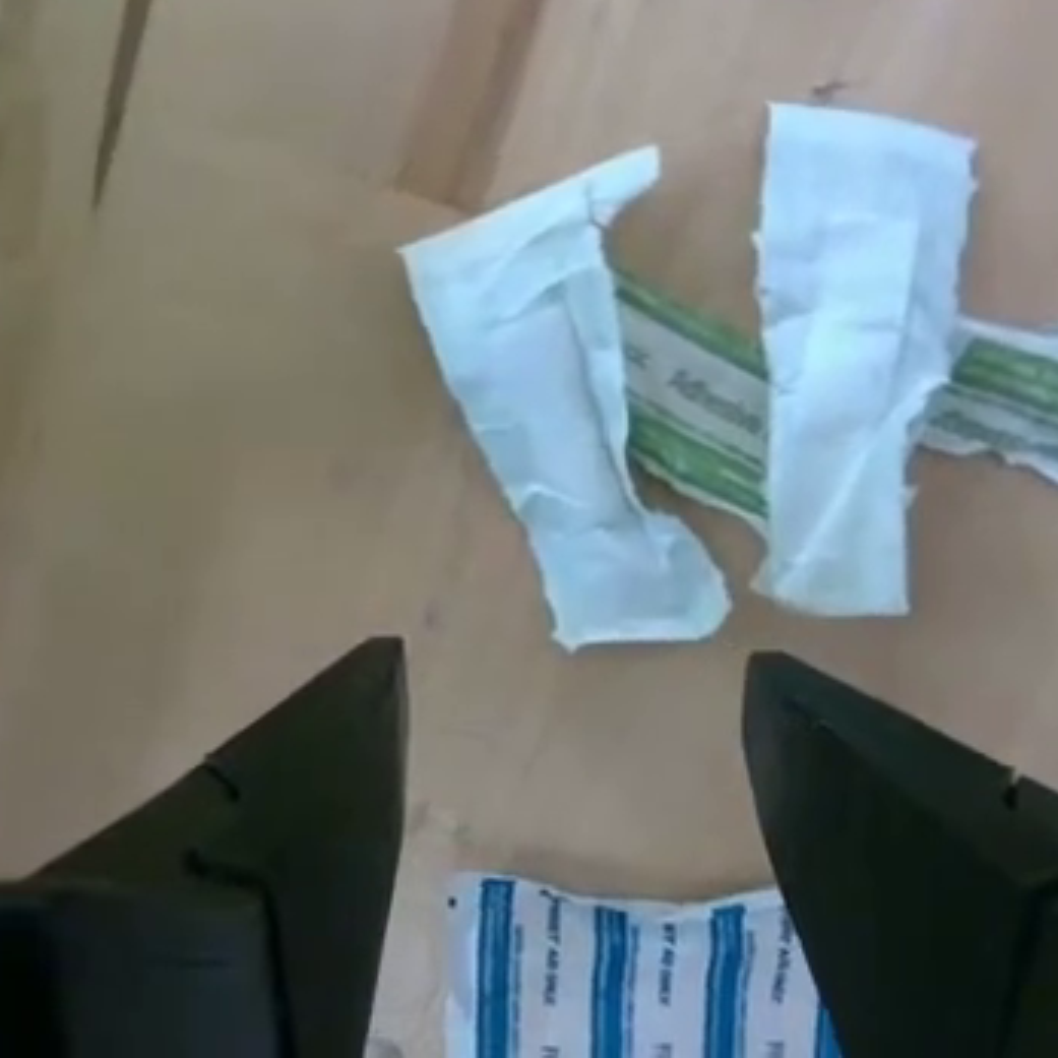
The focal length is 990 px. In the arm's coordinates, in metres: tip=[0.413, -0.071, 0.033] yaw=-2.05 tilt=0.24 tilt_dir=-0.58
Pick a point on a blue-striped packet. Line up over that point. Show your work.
Blue-striped packet: pixel (623, 968)
Where the gripper would land: (569, 653)
Error right in the image: about 0.007 m
Error up in the image: about -0.045 m
Image right, in the arm's axes = (cos(yaw), sin(yaw)) = (cos(-2.05), sin(-2.05)) = (-0.461, -0.887)
Image up, in the arm's axes = (-sin(yaw), cos(yaw)) = (0.887, -0.461)
Move = error right * image right + error up * image up = 0.007 * (-0.461, -0.887) + (-0.045) * (0.887, -0.461) = (-0.043, 0.015) m
Goal = tip + move = (0.413, -0.071) + (-0.043, 0.015) = (0.370, -0.056) m
Distance to move = sqrt((-0.043)^2 + 0.015^2) = 0.046 m
Lined up before the move (within 0.02 m)? 0.046 >= 0.02, so no
